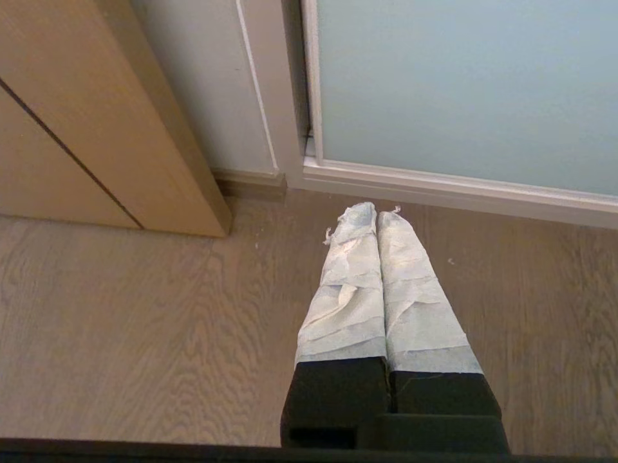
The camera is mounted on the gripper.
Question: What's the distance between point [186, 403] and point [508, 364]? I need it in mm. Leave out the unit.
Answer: 541

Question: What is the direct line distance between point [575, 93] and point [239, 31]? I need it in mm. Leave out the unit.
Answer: 439

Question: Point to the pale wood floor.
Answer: [112, 321]

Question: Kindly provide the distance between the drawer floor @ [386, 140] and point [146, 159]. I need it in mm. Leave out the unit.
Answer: No drawer floor in this image.

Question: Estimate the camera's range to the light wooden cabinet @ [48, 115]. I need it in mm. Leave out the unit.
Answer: 500

